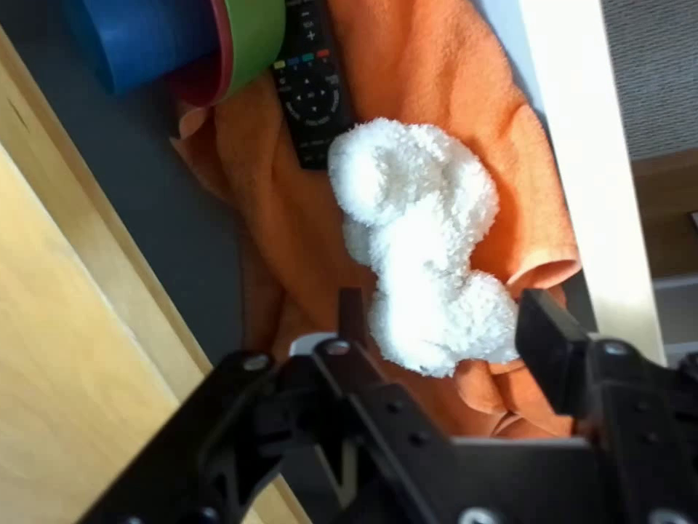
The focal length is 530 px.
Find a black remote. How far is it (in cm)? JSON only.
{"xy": [313, 94], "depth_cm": 35.8}
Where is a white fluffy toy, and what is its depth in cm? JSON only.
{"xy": [418, 241], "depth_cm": 32.5}
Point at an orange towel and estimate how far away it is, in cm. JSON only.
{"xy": [432, 59], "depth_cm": 34.3}
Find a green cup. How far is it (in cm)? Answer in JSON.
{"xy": [254, 44], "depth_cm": 30.8}
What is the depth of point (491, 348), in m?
0.331
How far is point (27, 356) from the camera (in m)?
0.277
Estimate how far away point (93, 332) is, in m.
0.251
